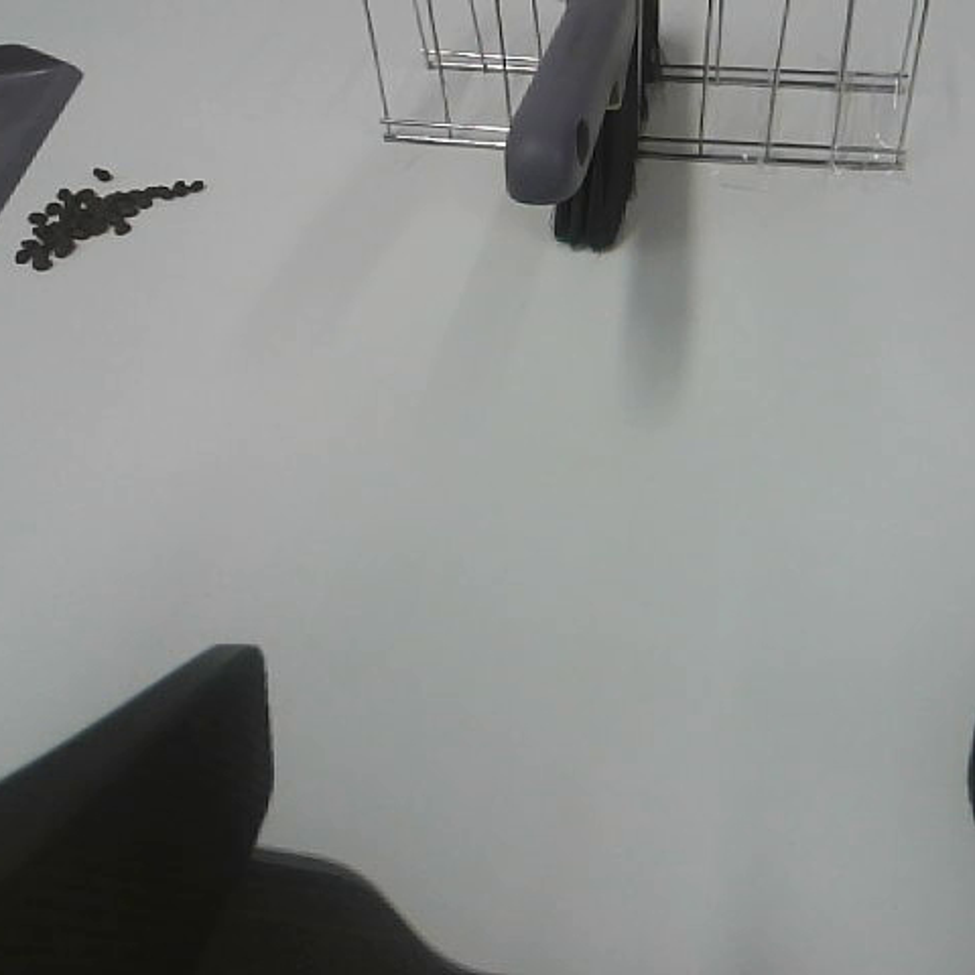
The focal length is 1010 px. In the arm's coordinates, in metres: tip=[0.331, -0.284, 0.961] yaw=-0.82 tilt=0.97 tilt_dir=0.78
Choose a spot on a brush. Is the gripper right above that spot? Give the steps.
Brush: pixel (583, 100)
Where the gripper would land: below the picture
Error right in the picture ≈ -0.013 m
Error up in the picture ≈ 0.278 m
Picture right, in the arm's axes = (cos(yaw), sin(yaw)) = (cos(-0.82), sin(-0.82)) = (0.682, -0.731)
Picture up, in the arm's axes = (-sin(yaw), cos(yaw)) = (0.731, 0.682)
Move = error right * picture right + error up * picture up = -0.013 * (0.682, -0.731) + 0.278 * (0.731, 0.682) = (0.194, 0.199) m
Target = tip + move = (0.331, -0.284) + (0.194, 0.199) = (0.525, -0.085) m
Length of the move = sqrt(0.194^2 + 0.199^2) = 0.278 m
Lined up (within 0.02 m)? 0.278 >= 0.02, so no
